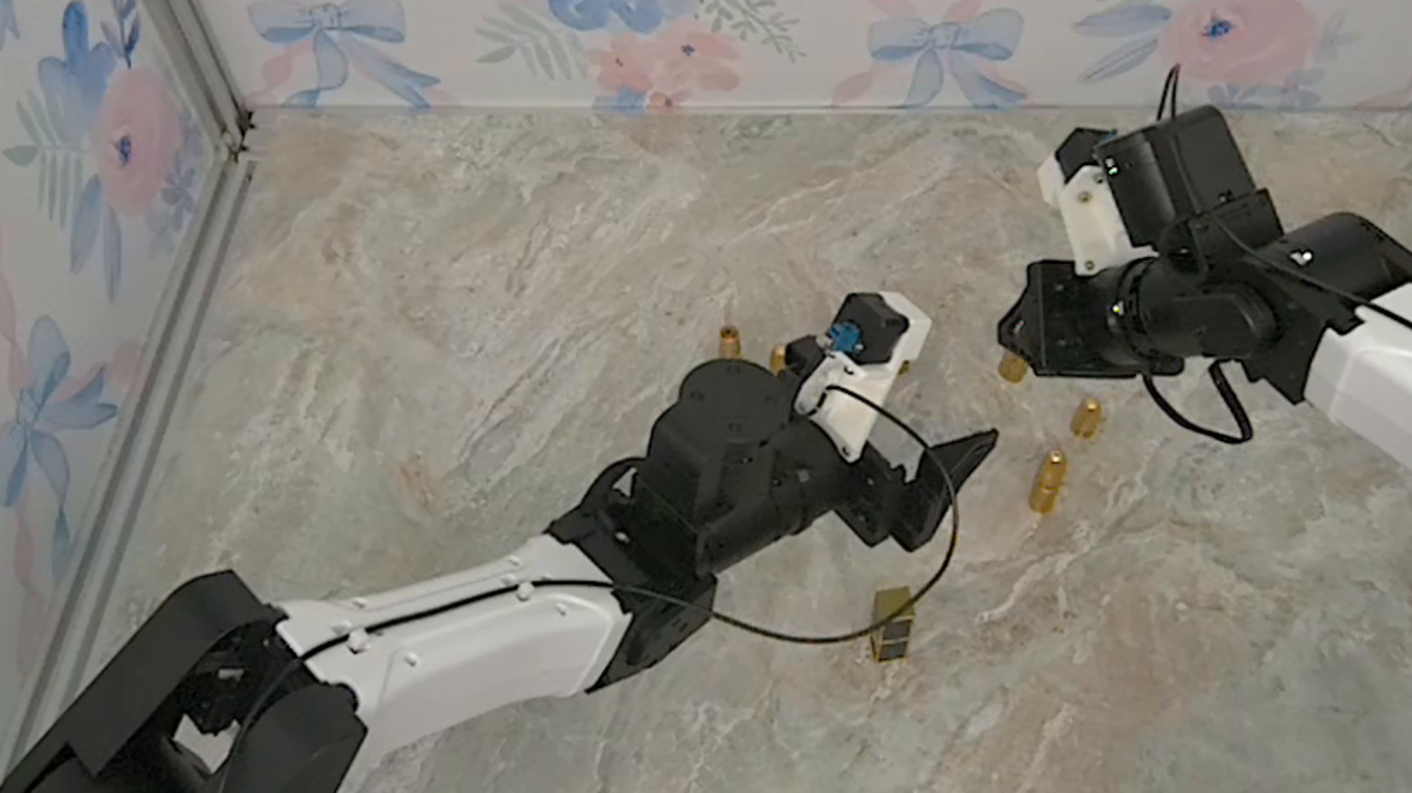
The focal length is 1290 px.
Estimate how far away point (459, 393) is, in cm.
104.1
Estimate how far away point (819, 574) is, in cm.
93.9
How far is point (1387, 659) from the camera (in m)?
0.91
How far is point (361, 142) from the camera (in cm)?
121.7
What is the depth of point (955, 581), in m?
0.94
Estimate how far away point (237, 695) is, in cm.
49.5
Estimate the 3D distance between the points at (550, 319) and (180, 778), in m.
0.63
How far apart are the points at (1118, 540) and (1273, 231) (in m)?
0.39
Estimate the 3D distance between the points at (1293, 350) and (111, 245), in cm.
93.1
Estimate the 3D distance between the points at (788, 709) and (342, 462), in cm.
39.4
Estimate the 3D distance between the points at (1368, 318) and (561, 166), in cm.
79.0
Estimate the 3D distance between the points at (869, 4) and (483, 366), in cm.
47.1
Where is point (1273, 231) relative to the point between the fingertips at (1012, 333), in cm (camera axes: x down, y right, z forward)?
-6.4, 9.3, -19.6
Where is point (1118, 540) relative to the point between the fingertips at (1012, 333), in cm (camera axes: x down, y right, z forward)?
16.3, 10.2, 12.3
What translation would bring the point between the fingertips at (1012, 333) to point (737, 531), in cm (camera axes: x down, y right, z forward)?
9.6, -17.6, -15.0
